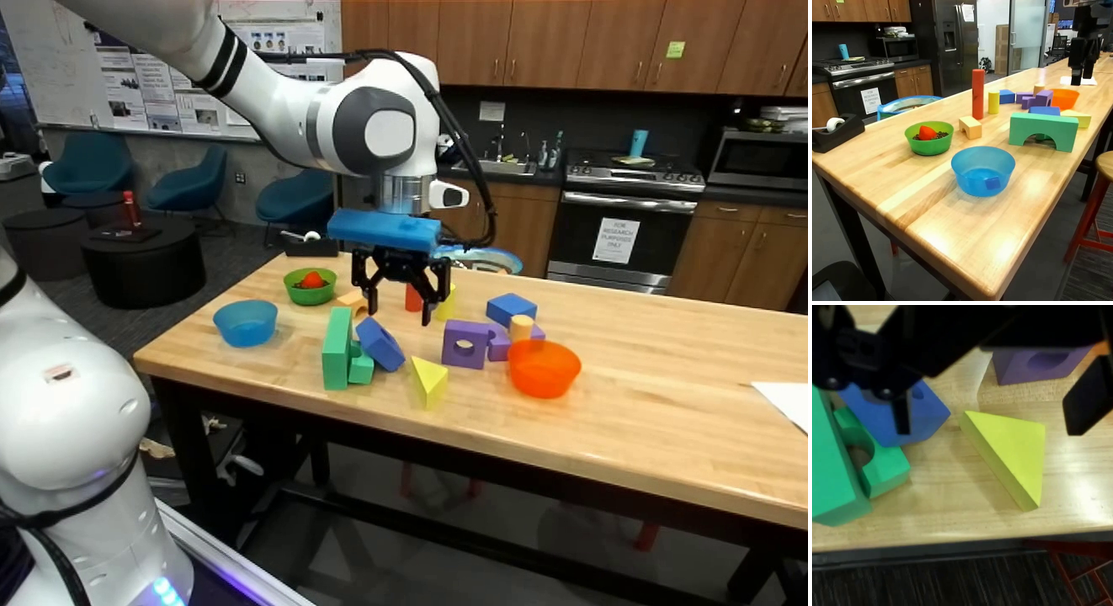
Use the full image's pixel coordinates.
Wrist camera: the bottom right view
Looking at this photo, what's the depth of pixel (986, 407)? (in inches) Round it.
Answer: Approx. 14 in
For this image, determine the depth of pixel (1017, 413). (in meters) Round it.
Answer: Approx. 0.36 m
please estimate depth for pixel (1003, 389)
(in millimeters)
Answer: Approx. 372 mm
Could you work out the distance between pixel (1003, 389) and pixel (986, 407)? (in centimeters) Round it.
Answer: Approx. 3 cm
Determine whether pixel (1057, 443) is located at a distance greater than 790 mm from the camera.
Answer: No
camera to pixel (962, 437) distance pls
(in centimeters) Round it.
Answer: Approx. 34 cm
